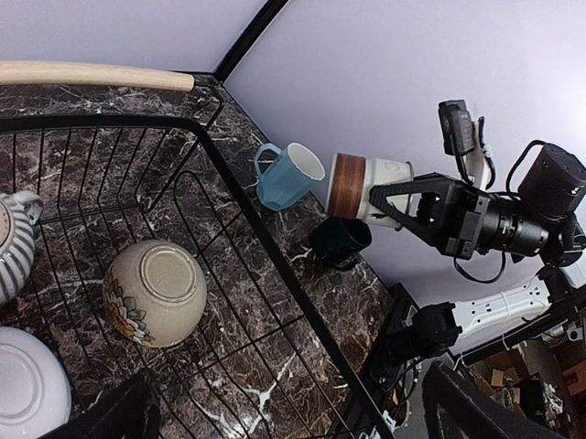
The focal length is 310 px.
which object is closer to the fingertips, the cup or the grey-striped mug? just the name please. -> the grey-striped mug
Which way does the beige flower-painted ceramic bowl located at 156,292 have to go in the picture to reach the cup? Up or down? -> up
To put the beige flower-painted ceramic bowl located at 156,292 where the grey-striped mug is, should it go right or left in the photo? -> left
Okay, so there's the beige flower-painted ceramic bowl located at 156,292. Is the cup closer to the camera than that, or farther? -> farther
